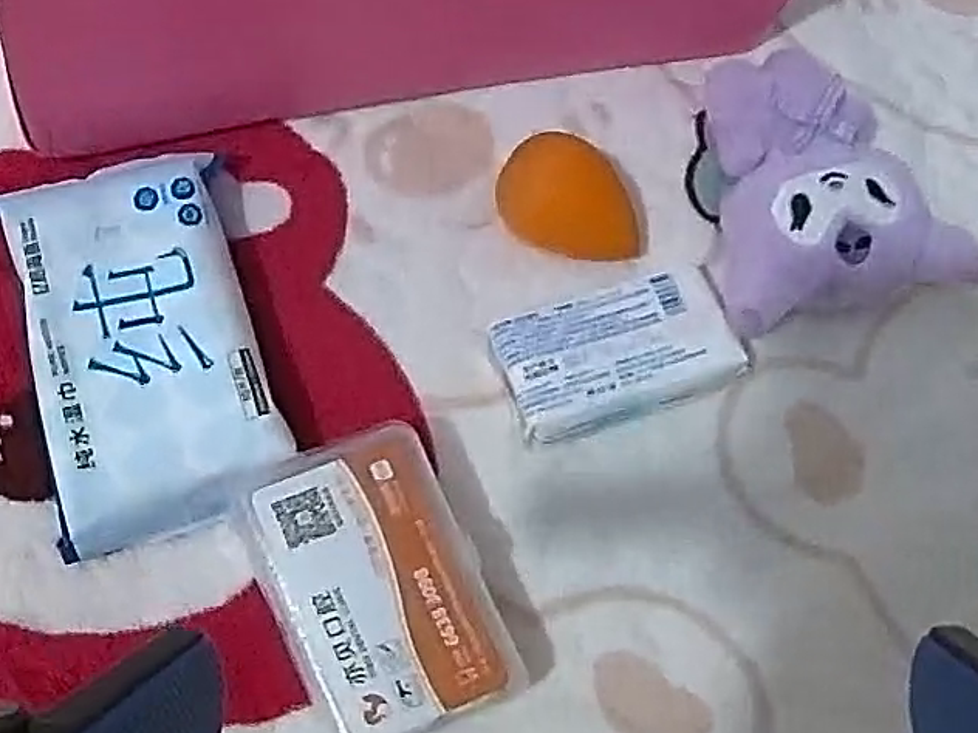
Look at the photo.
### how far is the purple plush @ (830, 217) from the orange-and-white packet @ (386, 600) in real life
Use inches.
Around 8 in

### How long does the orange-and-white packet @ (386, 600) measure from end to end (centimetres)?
Around 9 cm

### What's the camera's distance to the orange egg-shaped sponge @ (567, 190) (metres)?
Around 0.38 m

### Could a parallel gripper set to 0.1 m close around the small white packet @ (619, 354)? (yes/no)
Yes

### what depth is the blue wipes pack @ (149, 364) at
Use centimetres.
Around 34 cm

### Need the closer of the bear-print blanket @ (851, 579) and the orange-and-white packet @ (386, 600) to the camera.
The orange-and-white packet

